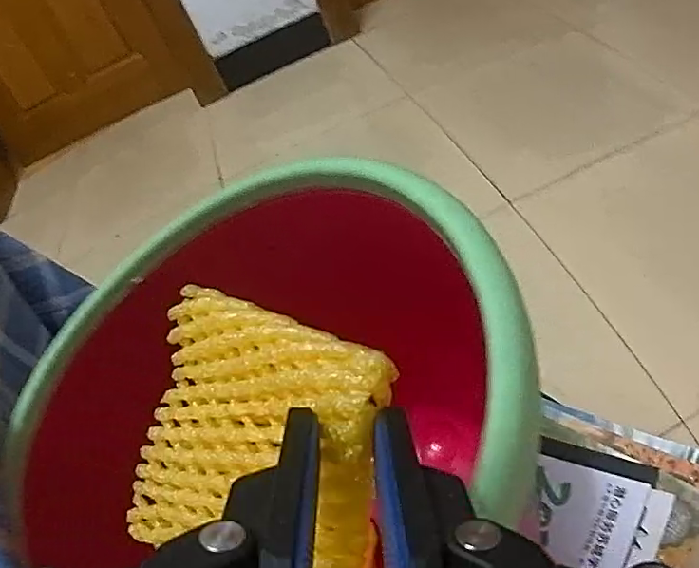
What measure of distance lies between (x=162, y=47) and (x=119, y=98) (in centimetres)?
24.7

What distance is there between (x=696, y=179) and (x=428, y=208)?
90.7 cm

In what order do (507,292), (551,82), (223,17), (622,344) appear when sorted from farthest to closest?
(223,17) → (551,82) → (622,344) → (507,292)

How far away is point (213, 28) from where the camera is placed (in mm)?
1578

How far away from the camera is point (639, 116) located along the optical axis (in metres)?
1.05

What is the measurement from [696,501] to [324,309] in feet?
0.95

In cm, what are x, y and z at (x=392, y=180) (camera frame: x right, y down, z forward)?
(1.8, -4.2, 23.5)

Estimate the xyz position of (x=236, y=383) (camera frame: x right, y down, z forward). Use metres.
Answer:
(-0.029, 0.025, 0.144)

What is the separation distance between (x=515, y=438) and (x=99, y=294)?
9.17 inches

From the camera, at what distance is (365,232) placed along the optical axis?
27.9 centimetres

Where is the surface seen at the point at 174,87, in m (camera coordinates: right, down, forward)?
(-0.599, -0.671, 1.860)

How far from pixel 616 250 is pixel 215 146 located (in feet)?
3.53

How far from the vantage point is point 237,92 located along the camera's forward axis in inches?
67.21

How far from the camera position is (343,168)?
0.835 feet

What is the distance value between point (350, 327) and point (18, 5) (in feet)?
6.21

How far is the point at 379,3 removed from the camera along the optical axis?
1.85 m

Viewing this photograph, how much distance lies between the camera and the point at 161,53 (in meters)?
1.77

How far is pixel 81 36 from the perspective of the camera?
168.4cm

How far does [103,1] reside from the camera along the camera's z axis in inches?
63.47

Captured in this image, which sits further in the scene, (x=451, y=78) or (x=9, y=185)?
(x=9, y=185)

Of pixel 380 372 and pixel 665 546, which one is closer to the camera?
pixel 380 372

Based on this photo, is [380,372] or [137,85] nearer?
[380,372]

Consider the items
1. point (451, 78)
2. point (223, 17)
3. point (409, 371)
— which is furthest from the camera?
point (223, 17)
